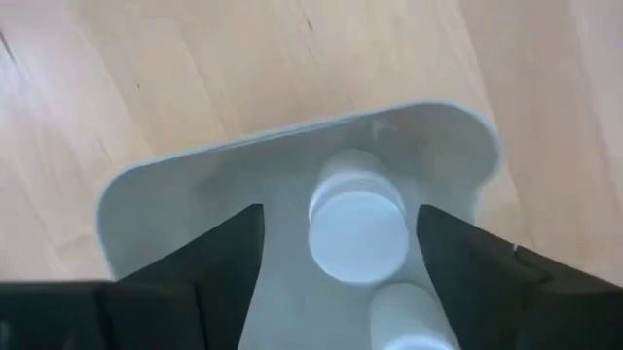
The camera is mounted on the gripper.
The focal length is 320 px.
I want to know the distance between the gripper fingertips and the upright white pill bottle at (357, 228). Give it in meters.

0.005 meters

